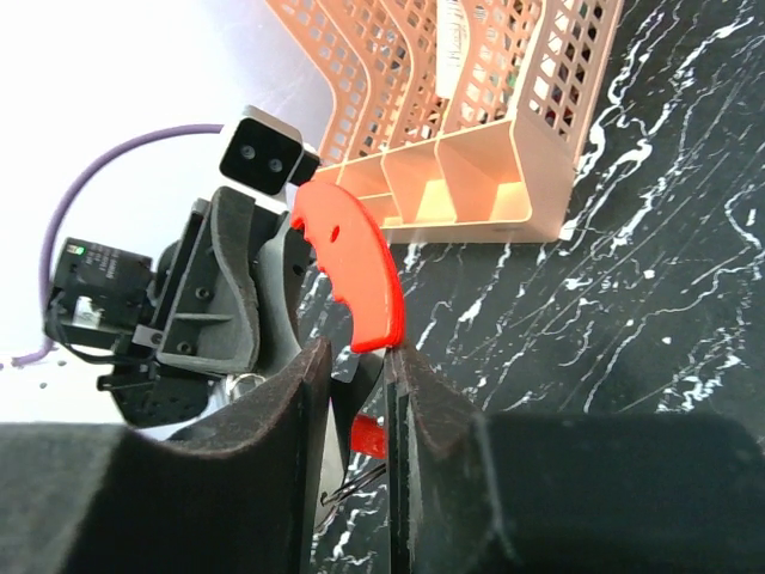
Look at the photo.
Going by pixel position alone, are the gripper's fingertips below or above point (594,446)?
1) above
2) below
1
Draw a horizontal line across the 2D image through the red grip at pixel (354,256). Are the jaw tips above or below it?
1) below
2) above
1
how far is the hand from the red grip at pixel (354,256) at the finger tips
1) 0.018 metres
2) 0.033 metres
2
